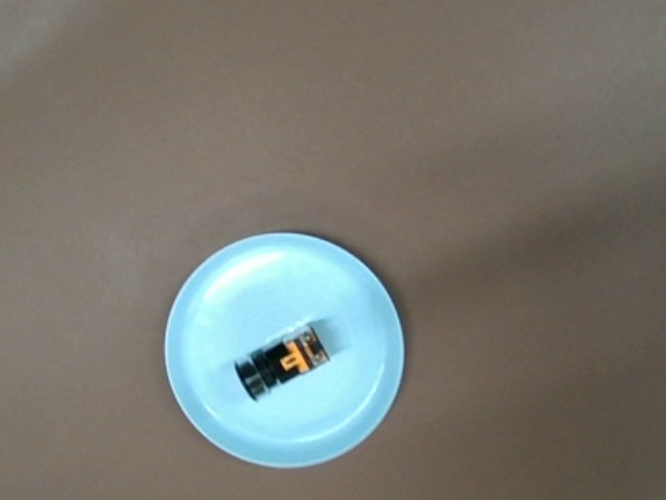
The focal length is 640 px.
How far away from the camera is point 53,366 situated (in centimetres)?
50.6

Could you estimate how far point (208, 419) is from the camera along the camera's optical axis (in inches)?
19.42

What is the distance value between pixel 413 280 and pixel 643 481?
252 mm

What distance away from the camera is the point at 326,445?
494 mm

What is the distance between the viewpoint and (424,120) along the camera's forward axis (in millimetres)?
491

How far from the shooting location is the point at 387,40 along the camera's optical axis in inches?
19.21

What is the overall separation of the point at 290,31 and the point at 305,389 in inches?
10.78

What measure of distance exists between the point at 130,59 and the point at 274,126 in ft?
0.40

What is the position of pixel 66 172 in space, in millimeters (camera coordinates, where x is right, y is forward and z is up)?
(-209, 497, 60)

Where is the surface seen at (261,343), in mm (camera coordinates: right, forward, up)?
(-57, 495, -75)

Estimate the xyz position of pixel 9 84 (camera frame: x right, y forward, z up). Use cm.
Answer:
(-25.0, 49.4, 12.8)

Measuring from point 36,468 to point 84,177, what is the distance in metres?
0.25

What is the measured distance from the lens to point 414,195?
0.49 m

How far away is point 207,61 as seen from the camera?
0.49 metres

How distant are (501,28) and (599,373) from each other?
0.28 metres

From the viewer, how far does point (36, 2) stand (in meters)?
0.49

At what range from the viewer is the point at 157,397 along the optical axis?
1.663 ft

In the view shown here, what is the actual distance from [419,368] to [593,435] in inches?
5.94
